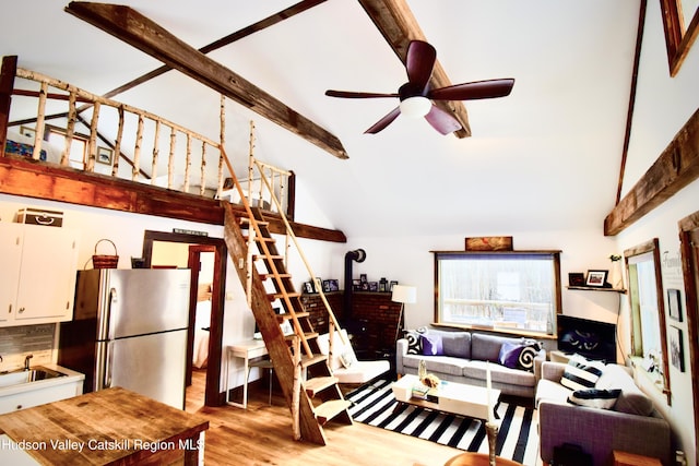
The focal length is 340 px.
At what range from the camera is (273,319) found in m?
3.62

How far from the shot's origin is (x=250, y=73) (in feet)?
14.4

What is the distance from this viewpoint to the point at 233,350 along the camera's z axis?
14.9ft

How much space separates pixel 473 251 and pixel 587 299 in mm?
1754

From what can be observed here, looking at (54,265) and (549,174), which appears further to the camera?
(549,174)

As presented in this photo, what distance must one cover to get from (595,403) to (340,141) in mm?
4272

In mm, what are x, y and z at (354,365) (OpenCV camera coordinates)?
(70, 1882, 4816)

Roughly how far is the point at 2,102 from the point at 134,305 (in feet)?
6.58

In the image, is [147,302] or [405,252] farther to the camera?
[405,252]

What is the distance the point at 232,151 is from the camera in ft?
19.7

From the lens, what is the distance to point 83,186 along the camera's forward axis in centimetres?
319

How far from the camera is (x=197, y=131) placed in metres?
5.75

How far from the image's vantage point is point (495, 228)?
5.73 metres

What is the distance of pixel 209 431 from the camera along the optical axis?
3.63 meters

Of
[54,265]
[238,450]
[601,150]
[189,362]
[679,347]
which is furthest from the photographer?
[189,362]

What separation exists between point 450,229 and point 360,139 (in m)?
2.41

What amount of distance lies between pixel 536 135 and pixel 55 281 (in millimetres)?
5144

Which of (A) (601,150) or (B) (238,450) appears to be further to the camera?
(A) (601,150)

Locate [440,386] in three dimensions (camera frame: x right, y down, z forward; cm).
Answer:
(112, 189, 414)

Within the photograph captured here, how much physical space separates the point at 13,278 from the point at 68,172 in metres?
1.04

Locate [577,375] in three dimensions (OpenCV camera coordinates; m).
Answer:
(2.65, 1.67, 3.94)

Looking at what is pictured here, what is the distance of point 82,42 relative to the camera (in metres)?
3.19

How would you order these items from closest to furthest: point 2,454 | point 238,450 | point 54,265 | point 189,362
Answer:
point 2,454
point 54,265
point 238,450
point 189,362
